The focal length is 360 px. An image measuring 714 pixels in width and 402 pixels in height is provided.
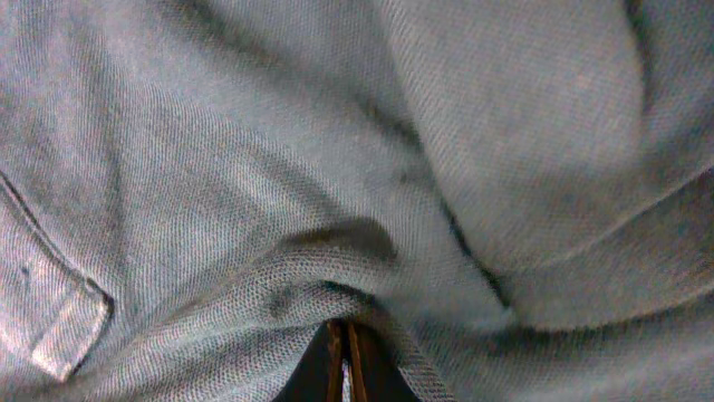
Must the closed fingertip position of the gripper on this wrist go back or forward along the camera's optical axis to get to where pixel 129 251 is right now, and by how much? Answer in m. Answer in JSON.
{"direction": "forward", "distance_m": 0.019}

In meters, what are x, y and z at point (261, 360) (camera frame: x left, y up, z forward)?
(0.026, -0.046, 0.104)

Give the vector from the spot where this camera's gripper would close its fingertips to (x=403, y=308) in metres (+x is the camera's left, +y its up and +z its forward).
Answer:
(-0.013, 0.006, 0.000)

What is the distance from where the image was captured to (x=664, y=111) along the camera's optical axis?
0.278 ft

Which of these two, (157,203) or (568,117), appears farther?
(157,203)

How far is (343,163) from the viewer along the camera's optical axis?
101 millimetres

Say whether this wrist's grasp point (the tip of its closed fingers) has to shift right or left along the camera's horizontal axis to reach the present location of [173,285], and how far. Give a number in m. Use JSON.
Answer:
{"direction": "left", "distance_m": 0.055}

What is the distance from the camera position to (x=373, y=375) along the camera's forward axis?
0.204ft

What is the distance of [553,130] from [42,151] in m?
0.154

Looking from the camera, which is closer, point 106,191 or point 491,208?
point 491,208

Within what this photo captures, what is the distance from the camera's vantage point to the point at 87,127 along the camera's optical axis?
11.8 cm

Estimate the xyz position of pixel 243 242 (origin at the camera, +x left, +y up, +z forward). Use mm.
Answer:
(32, -13, 107)

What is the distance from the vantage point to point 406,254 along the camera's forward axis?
9.5 centimetres

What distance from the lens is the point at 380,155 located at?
0.321ft

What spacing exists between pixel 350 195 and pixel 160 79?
0.072 m

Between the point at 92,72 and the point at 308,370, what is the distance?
0.395 feet

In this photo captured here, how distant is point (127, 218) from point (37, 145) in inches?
1.64

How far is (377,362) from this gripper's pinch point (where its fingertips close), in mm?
29

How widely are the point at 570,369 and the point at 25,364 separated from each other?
0.160 m

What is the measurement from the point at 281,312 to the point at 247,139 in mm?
51

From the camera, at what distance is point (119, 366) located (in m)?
0.109

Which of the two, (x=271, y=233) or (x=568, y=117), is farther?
(x=271, y=233)

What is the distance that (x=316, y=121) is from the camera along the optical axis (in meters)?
0.101

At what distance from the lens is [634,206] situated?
82 millimetres

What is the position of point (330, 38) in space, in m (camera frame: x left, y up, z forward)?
(0.007, 0.046, 0.103)
